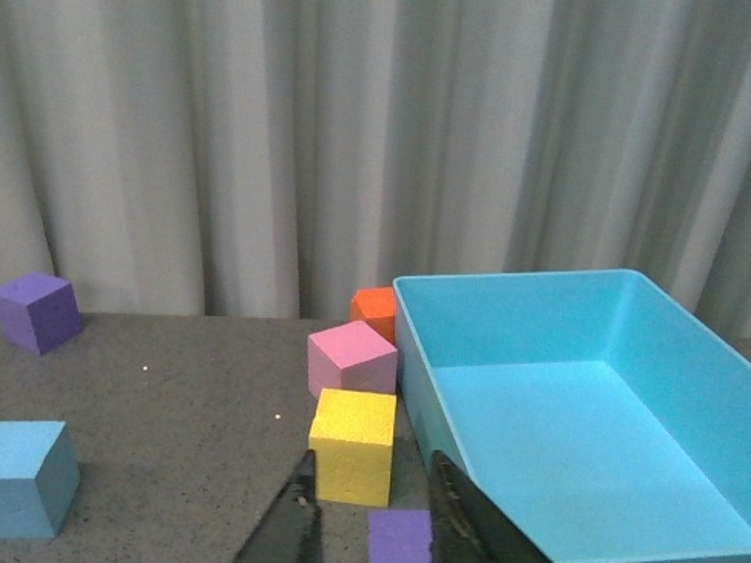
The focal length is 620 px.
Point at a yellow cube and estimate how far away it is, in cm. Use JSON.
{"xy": [350, 437], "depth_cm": 42.9}
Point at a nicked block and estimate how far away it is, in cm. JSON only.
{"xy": [16, 482], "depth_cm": 39.9}
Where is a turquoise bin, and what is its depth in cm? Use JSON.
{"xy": [628, 440], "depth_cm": 51.5}
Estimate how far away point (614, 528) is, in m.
0.44
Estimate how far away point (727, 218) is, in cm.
62.5
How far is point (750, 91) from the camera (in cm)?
56.1
